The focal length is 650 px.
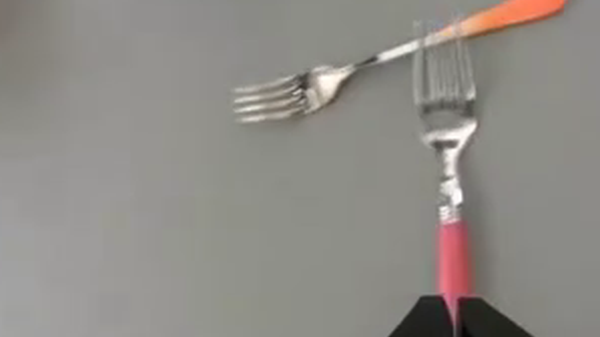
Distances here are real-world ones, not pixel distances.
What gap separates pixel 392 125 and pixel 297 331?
110 millimetres

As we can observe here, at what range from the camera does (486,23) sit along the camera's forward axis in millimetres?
310

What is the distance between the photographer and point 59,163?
0.369 metres

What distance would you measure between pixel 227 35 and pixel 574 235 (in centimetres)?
20.3

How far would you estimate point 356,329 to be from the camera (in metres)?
0.304

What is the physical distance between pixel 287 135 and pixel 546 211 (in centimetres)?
13.2

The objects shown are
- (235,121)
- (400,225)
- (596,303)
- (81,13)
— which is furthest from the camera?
(81,13)

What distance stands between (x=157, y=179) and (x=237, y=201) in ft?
0.151

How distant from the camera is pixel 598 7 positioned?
0.298 metres

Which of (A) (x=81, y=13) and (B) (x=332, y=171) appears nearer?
(B) (x=332, y=171)

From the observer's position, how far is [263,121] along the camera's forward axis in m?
0.338

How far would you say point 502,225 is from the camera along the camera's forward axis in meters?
0.292

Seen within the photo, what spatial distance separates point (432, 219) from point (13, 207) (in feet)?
0.742

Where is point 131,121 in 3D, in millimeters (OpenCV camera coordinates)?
(-87, -24, 361)

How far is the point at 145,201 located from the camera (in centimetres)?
34.9

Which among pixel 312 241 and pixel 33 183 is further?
pixel 33 183

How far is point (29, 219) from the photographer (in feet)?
1.207

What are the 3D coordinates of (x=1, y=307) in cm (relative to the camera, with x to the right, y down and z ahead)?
(-15.6, 7.4, 36.3)

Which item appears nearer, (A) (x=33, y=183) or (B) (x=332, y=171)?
(B) (x=332, y=171)

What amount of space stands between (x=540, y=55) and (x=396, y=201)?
0.099 metres

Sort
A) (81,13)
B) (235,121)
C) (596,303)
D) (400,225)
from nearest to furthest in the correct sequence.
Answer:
(596,303) → (400,225) → (235,121) → (81,13)

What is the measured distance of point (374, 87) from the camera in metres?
0.324

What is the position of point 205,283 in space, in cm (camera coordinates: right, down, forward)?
(-4.6, 5.8, 33.1)
